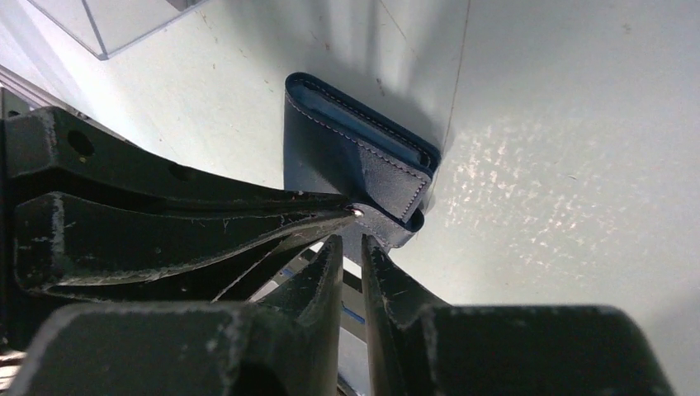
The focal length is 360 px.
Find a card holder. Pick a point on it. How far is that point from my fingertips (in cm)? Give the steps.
Where the fingertips would meet: at (351, 240), depth ≈ 14.9 cm
Card holder: at (356, 156), depth ≈ 15.5 cm
Ahead = object depth − fingertip depth = 15.5 − 14.9 = 0.6 cm
Right of the fingertips ≈ 0.2 cm
Down from the fingertips ≈ -3.6 cm
Straight-line distance = √(ahead² + right² + down²) = √(0.6² + 0.2² + (-3.6)²) = 3.7 cm
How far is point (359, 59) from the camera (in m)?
0.136
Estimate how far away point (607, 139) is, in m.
0.105
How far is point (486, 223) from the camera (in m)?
0.159
